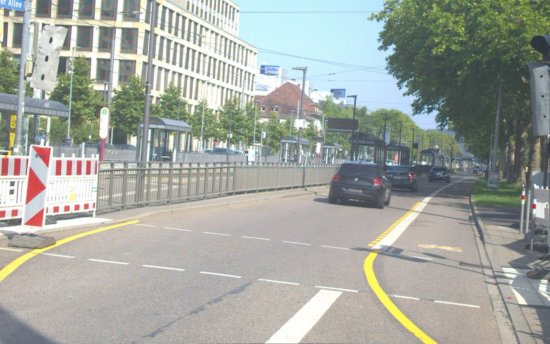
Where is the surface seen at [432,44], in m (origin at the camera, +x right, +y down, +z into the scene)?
(6.84, -5.30, 42.13)

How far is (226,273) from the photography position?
10.5m

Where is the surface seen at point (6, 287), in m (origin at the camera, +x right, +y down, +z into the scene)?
(-2.33, 1.03, 8.57)

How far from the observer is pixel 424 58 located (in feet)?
144

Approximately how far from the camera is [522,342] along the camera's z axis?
808 cm

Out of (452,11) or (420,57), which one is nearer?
(452,11)

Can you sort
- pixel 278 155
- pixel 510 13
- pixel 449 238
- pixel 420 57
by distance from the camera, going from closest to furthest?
pixel 449 238, pixel 278 155, pixel 510 13, pixel 420 57

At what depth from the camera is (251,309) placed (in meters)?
8.56

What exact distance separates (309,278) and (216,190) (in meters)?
14.1

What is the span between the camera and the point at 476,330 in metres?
8.53

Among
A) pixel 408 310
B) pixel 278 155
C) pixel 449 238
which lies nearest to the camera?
pixel 408 310

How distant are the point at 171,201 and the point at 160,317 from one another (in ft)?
38.9

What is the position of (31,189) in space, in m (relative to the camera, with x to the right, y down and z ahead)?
(-3.61, 0.31, 14.66)

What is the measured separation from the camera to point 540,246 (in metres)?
18.3

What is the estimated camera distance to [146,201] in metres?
19.2

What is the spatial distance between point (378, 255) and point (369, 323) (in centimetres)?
558

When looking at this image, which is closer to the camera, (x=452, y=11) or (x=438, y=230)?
(x=438, y=230)

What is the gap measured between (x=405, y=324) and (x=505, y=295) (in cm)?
283

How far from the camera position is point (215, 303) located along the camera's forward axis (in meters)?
8.69

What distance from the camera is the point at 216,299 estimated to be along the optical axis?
29.3 ft

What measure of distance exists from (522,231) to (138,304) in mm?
14555

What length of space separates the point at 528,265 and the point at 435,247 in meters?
2.03

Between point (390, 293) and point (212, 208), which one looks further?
point (212, 208)
